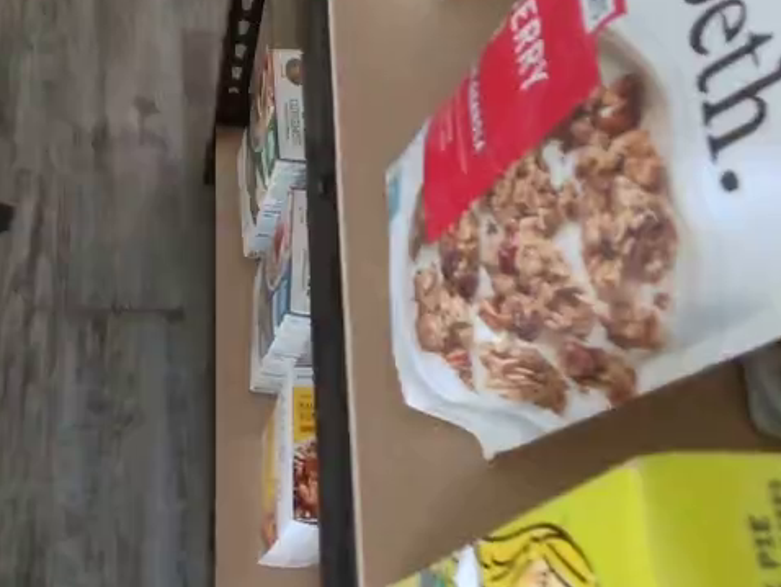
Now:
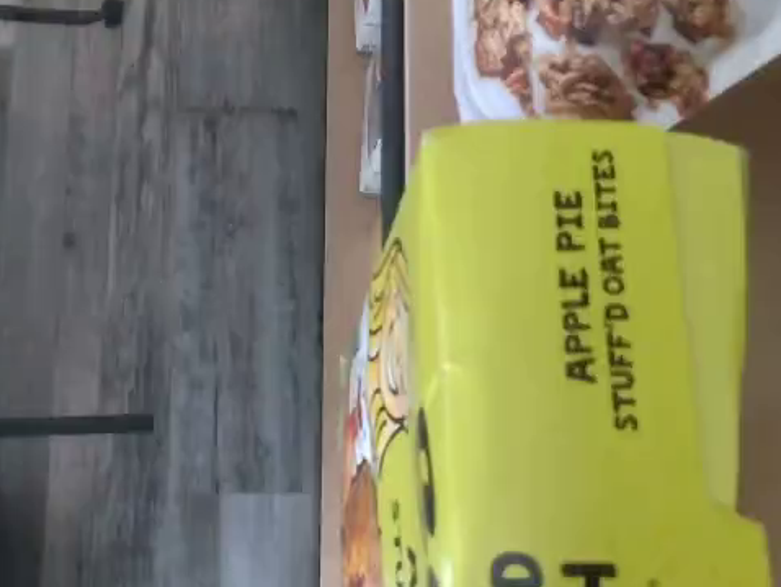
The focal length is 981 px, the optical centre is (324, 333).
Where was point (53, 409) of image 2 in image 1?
out of view
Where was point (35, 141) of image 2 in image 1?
out of view
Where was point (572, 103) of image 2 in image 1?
[510, 382]
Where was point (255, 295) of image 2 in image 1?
[144, 496]
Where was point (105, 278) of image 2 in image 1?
out of view
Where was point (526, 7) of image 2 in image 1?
[468, 301]
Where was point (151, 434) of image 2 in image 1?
out of view
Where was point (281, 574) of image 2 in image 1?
out of view
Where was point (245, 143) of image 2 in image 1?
[134, 343]
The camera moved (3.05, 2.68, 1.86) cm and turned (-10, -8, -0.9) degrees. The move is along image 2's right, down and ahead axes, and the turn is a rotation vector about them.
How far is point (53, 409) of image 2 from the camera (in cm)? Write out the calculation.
Match in image 1: out of view, so can't triangulate
Depth by eye ≈ 100.8 cm
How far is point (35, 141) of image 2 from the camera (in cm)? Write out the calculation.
Match in image 1: out of view, so can't triangulate
Depth by eye ≈ 107.6 cm
